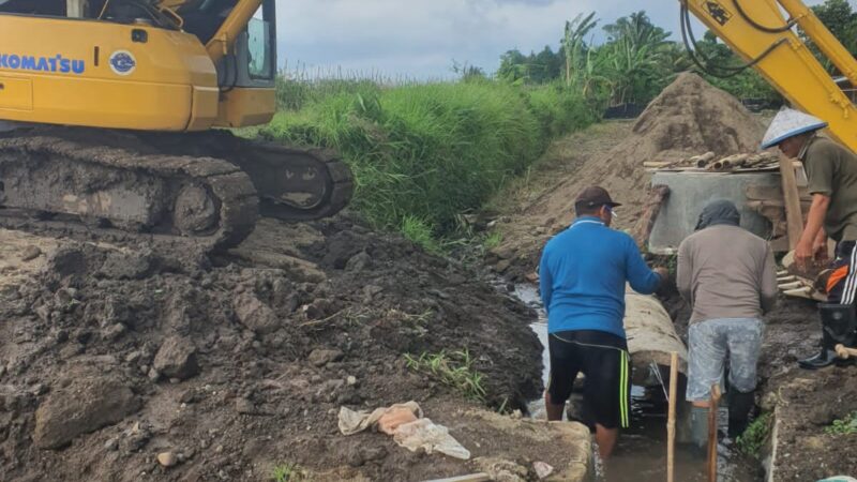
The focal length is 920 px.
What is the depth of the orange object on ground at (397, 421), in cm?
480.9
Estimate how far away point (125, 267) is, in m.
6.613
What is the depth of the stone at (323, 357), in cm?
574.6
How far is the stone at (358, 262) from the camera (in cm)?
853.9
